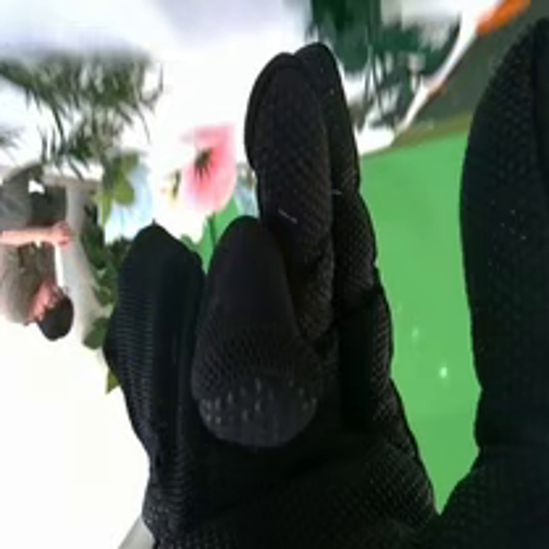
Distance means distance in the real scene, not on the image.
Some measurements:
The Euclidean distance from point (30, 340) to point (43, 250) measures 83 cm.
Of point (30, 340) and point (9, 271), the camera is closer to point (9, 271).
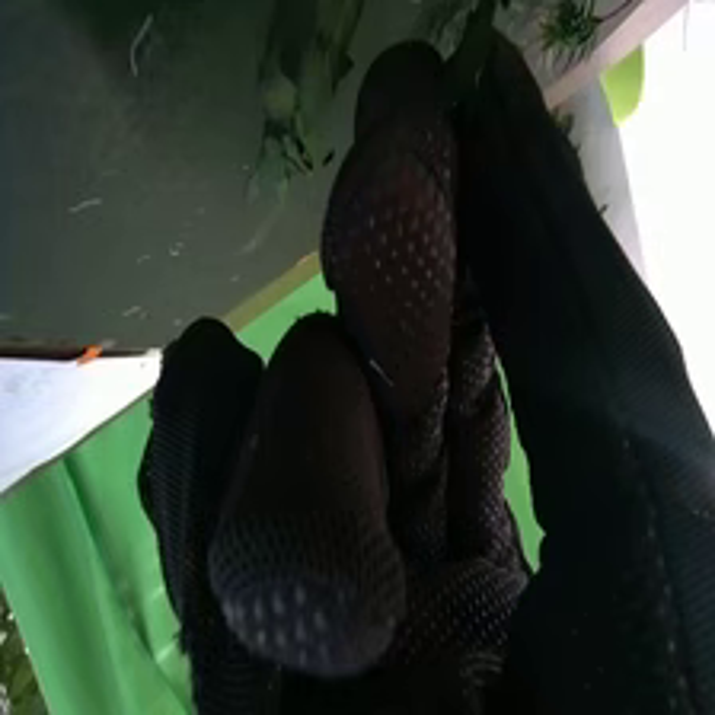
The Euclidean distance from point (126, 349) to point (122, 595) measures 128 cm.
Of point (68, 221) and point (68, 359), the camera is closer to point (68, 221).
